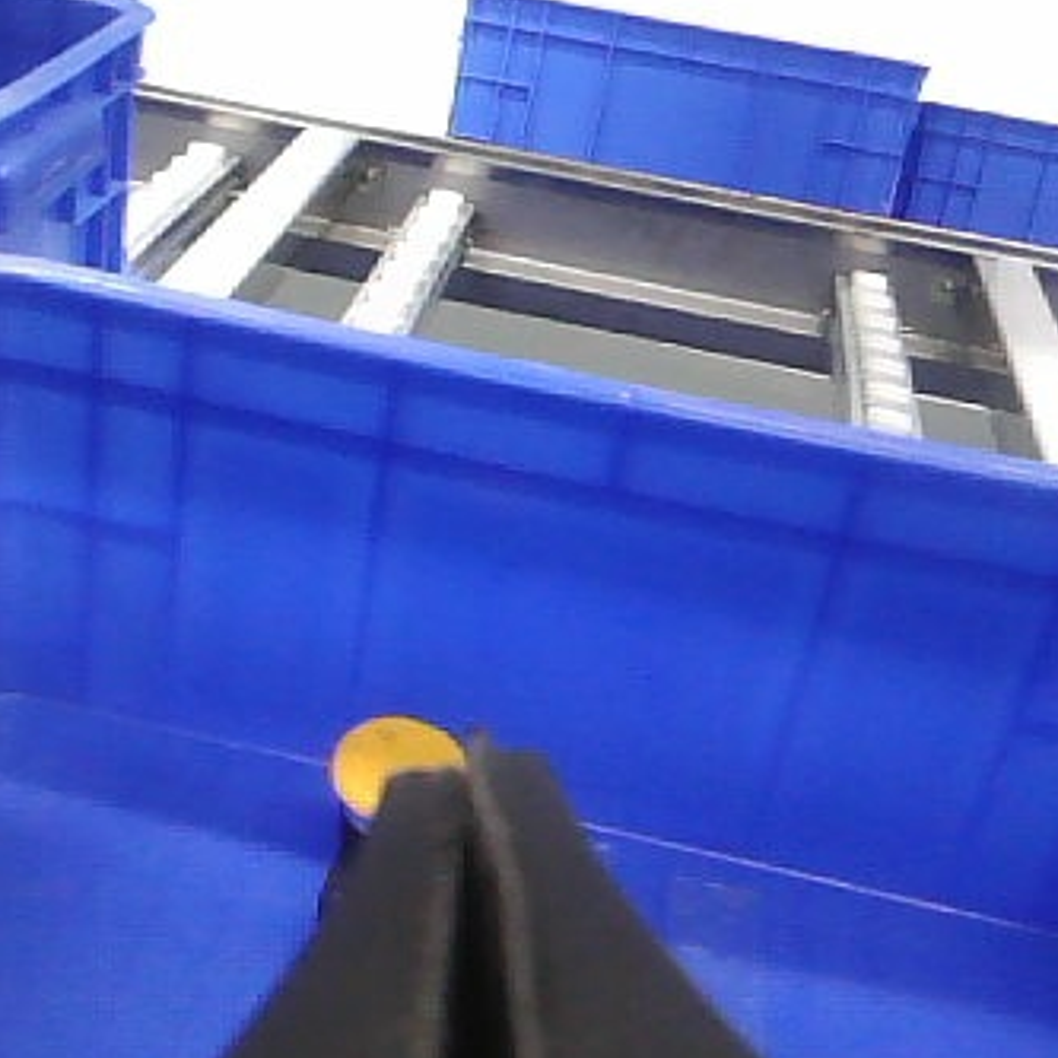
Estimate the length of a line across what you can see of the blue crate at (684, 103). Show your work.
True size ≈ 42.1 cm
Opposite edges: (461, 62), (906, 140)
Size in pixels = √((906 - 461)² + (140 - 62)²) = 452 px
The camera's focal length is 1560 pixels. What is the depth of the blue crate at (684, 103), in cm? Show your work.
Depth = focal length · true size / size in pixels = 1560 · 42.1 / 452 = 145.3 cm
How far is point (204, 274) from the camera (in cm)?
87.9
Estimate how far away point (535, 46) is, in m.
1.468
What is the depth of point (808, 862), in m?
0.513
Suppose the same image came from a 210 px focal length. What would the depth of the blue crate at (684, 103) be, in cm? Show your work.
Depth = focal length · true size / size in pixels = 210 · 42.1 / 452 = 19.6 cm
